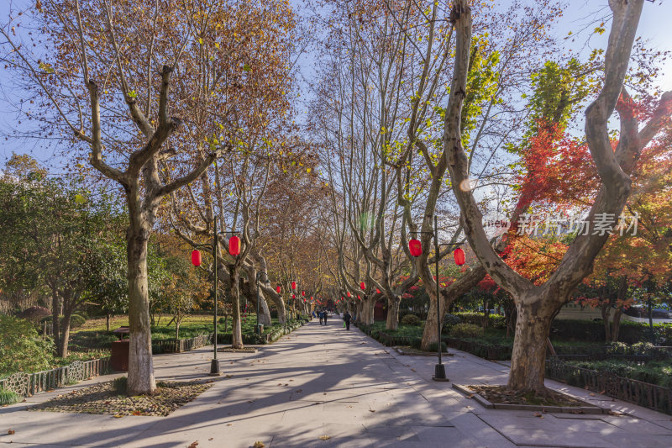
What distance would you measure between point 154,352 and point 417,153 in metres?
14.7

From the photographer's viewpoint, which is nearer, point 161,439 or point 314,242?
point 161,439

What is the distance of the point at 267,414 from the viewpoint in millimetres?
7098

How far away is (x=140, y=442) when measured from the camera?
561cm

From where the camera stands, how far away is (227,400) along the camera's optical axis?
8266mm

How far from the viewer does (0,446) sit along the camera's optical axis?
17.6ft

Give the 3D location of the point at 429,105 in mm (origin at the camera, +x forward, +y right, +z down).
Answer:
(15383, 3716, -4699)

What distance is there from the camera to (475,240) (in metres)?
8.67

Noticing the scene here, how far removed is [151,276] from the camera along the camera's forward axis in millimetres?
15602

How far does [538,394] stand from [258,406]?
18.5 feet

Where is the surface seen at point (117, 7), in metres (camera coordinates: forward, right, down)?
(9.84, -5.56, -5.50)

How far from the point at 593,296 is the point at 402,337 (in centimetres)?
1088

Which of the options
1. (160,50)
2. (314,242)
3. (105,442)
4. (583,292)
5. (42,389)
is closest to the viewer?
(105,442)

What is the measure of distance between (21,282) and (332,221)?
2764 cm

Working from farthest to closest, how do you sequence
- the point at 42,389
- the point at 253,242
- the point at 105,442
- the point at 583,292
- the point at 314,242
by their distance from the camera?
the point at 314,242, the point at 583,292, the point at 253,242, the point at 42,389, the point at 105,442

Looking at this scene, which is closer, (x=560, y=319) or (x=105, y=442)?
(x=105, y=442)

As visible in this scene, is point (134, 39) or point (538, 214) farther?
point (538, 214)

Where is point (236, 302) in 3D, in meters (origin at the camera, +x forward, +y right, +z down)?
(16.59, -4.26, 3.34)

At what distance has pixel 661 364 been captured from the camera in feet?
38.3

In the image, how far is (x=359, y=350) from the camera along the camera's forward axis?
17922 millimetres

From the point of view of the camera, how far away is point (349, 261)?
58.4m

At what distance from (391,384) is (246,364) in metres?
5.84

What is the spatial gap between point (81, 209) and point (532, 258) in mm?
15239
